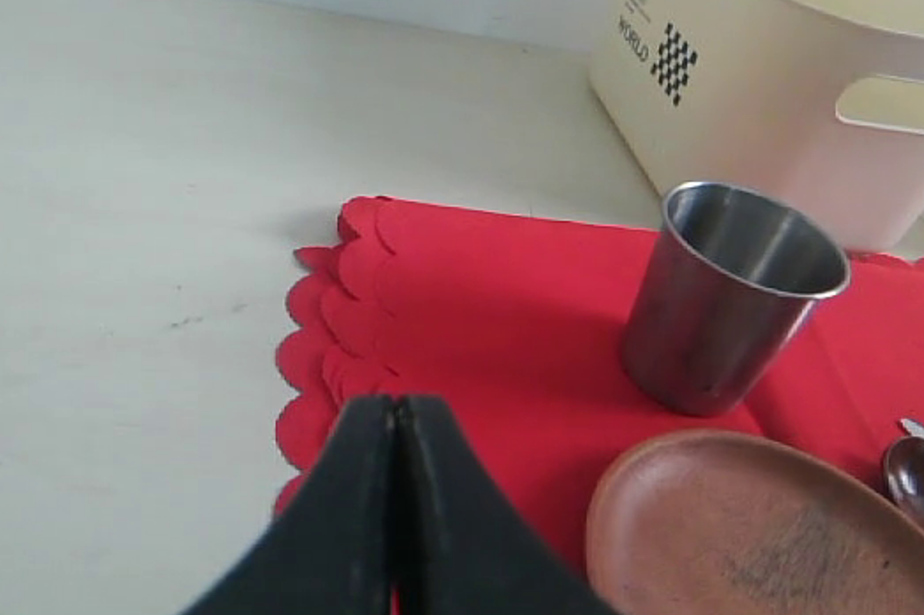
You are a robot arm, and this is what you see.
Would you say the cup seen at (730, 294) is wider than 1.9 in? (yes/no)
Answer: yes
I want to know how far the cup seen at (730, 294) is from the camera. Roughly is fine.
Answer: approximately 13 in
